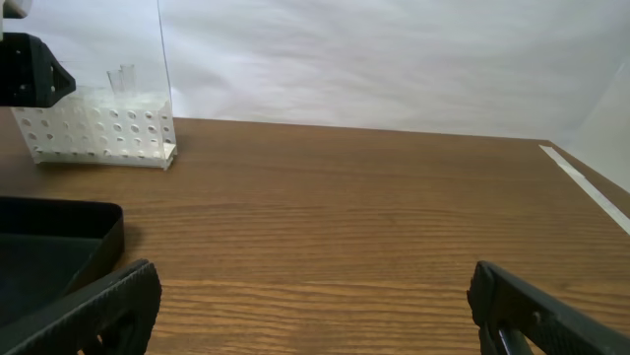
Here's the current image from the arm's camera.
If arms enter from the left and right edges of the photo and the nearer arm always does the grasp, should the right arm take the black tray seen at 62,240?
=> No
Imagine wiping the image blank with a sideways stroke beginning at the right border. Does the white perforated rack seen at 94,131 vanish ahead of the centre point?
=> No
